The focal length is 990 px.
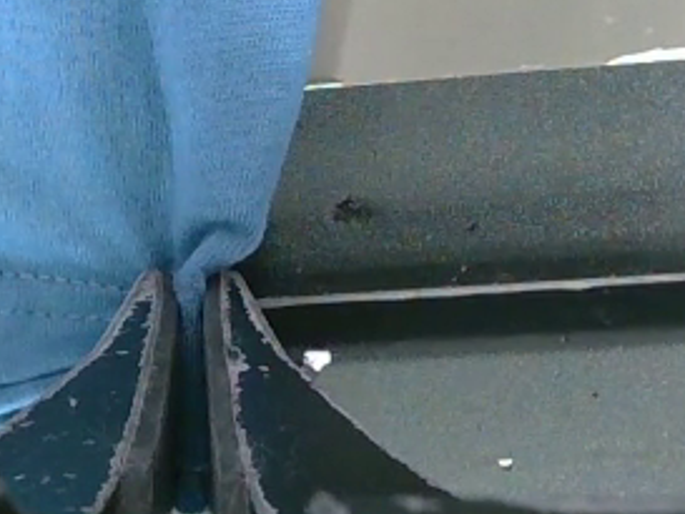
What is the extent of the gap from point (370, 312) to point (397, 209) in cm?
1.7

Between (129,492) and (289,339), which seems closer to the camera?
(129,492)

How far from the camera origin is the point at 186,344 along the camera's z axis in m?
0.120

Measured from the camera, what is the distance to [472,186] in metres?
0.149

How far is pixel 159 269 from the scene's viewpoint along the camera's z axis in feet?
0.465

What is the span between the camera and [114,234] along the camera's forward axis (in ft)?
0.469

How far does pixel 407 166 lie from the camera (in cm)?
14.8

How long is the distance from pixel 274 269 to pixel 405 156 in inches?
1.09

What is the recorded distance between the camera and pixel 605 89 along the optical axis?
5.64 inches

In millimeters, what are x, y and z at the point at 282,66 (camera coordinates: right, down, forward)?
(-8, -25, 130)

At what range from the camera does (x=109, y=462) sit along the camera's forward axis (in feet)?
0.263

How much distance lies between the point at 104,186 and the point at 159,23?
0.026 metres

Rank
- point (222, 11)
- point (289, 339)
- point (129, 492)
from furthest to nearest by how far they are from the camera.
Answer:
point (289, 339) → point (222, 11) → point (129, 492)

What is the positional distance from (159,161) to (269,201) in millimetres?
17

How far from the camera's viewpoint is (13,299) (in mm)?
146

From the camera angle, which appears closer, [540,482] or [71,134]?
[71,134]

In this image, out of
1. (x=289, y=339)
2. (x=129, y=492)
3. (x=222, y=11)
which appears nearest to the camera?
(x=129, y=492)

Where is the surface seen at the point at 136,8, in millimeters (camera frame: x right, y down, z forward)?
(-28, -33, 128)

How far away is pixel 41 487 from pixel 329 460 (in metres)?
0.023

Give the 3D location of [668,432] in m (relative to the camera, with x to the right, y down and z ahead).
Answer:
(0.048, 0.026, 0.158)

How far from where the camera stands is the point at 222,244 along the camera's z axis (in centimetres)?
14.1

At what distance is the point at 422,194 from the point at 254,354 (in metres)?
0.050
